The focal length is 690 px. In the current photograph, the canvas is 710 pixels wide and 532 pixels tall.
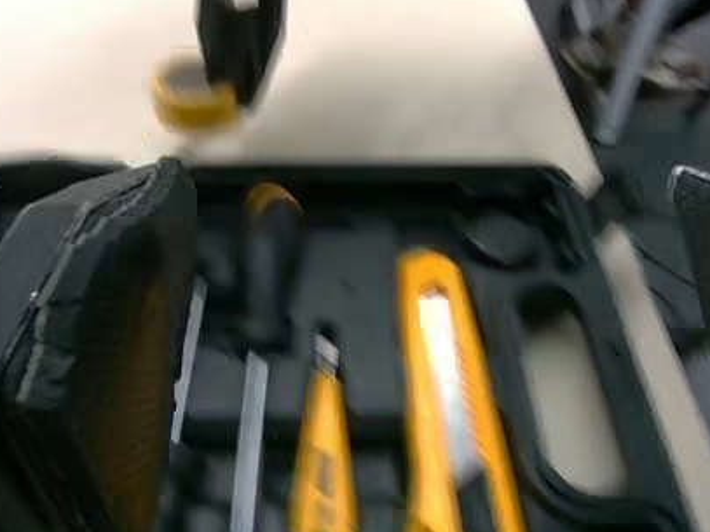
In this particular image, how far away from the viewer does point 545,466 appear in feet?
0.764

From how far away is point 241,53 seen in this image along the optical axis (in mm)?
323

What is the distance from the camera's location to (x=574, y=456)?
243 mm

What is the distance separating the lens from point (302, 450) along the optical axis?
237mm

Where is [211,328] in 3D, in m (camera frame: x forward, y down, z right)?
(0.266, 0.024, -0.054)

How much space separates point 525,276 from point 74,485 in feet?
0.816

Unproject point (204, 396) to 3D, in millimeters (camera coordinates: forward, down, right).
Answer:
(247, 46, -53)

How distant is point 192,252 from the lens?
0.320ft

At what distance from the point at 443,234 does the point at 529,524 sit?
0.136 m

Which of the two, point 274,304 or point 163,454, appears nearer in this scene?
point 163,454

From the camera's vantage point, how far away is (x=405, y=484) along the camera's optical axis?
23.0 centimetres

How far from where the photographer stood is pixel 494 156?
37.0 cm

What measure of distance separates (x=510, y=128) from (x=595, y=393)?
0.614 ft

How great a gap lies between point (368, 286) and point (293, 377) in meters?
0.054

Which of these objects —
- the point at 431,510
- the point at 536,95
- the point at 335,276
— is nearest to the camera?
the point at 431,510

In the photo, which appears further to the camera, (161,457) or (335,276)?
(335,276)

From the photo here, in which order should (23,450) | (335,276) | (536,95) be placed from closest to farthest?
(23,450) < (335,276) < (536,95)

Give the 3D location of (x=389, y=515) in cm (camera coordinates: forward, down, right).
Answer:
(22.2, 8.0, 1.1)

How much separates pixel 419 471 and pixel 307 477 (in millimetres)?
37

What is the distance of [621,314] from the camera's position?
0.892 feet

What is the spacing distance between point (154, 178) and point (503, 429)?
0.191m

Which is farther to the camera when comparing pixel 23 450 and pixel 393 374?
pixel 393 374

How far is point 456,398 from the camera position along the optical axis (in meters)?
0.246
